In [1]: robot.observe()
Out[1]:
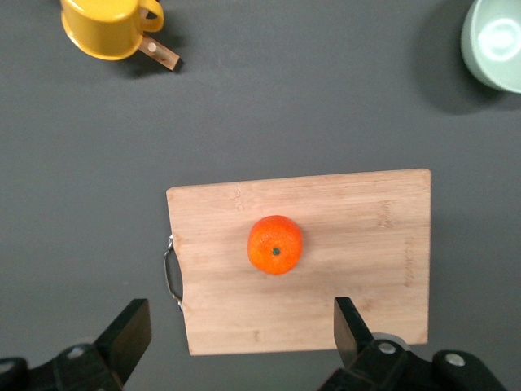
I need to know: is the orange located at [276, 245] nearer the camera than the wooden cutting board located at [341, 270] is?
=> yes
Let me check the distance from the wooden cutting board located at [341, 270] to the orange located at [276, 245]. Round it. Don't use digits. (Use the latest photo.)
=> eleven centimetres
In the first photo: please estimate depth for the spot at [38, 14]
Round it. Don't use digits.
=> thirty-eight centimetres
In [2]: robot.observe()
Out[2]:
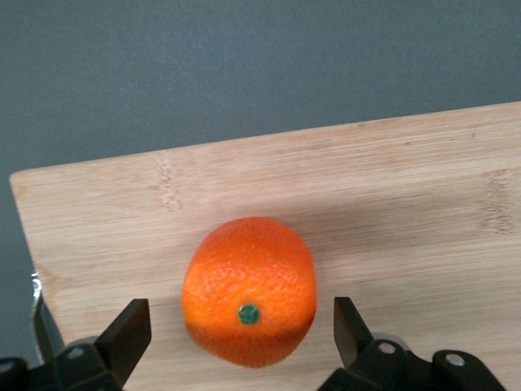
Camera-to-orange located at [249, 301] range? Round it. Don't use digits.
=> thirteen centimetres
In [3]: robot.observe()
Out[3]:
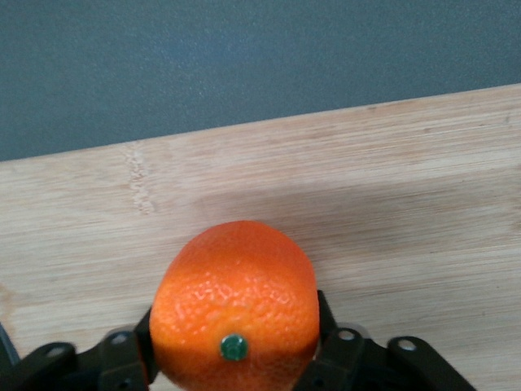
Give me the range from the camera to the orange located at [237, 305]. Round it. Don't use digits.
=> ten centimetres
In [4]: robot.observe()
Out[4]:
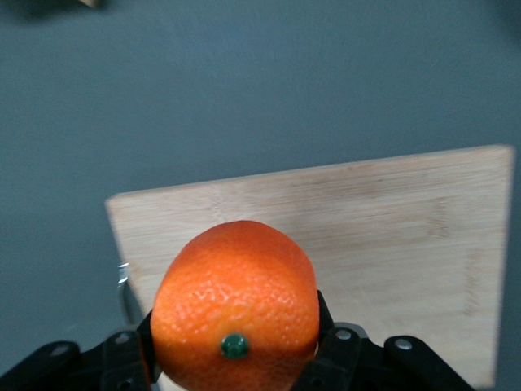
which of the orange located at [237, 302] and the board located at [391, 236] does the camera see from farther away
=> the board
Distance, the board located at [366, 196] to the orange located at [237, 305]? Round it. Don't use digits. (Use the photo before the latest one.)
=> eight centimetres
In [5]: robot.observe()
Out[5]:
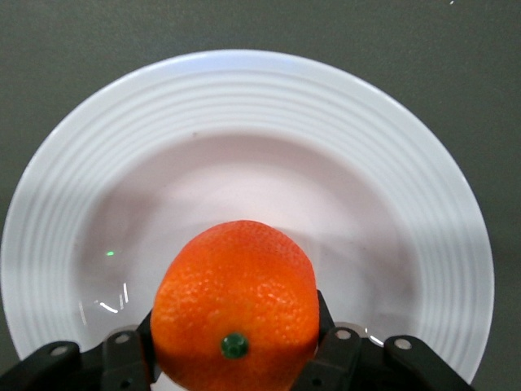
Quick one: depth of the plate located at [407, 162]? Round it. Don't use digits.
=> fourteen centimetres
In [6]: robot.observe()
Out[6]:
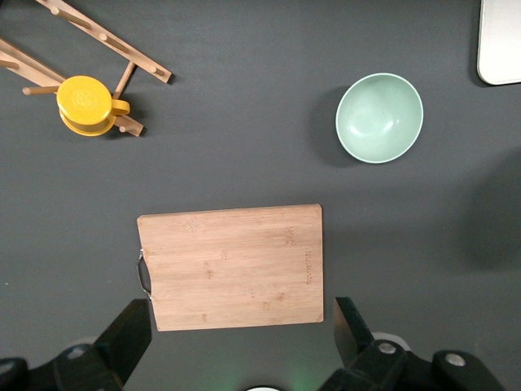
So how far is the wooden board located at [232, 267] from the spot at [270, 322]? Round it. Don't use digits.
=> fourteen centimetres
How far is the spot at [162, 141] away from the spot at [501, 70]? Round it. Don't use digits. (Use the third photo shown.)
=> sixteen centimetres
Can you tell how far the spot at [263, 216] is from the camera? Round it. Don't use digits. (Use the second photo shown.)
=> eighteen centimetres
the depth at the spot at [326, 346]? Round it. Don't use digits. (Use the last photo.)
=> sixty-four centimetres
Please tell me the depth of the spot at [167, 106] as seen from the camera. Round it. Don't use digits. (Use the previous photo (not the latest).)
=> thirteen centimetres
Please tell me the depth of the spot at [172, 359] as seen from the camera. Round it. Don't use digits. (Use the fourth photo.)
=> eleven centimetres
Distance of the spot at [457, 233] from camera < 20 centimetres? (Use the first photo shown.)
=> no
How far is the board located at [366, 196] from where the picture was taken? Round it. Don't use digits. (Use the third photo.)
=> fifteen centimetres
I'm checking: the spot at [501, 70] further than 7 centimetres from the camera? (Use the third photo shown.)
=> yes
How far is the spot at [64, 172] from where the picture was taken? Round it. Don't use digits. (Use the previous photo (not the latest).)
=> fourteen centimetres
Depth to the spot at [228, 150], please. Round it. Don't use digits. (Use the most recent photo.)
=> fifty-five centimetres
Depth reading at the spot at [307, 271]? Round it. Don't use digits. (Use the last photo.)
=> fifty-nine centimetres
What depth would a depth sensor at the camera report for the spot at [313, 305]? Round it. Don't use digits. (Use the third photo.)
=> twelve centimetres
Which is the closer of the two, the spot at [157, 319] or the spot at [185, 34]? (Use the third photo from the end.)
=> the spot at [157, 319]
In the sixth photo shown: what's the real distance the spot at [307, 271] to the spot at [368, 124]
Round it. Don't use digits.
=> twenty-eight centimetres
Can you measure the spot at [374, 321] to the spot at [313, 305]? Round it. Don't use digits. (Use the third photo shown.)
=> six centimetres
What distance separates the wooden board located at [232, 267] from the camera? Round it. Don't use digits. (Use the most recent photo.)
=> fifty-nine centimetres
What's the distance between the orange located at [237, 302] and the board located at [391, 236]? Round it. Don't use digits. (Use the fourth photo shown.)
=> twenty centimetres
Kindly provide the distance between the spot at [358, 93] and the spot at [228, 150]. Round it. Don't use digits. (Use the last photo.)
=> twenty-three centimetres
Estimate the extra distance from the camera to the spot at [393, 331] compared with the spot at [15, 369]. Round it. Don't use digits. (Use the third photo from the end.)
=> twenty centimetres
